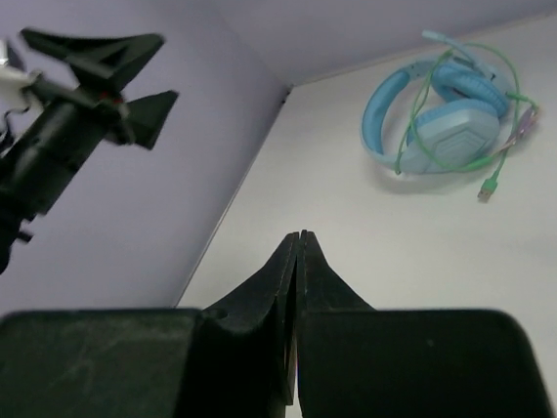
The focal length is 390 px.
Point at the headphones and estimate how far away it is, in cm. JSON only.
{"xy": [448, 139], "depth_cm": 46.6}
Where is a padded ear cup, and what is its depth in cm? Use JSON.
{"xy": [456, 81], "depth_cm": 51.8}
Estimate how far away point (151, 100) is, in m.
0.470
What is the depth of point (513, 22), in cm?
61.5
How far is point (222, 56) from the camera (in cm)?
91.9
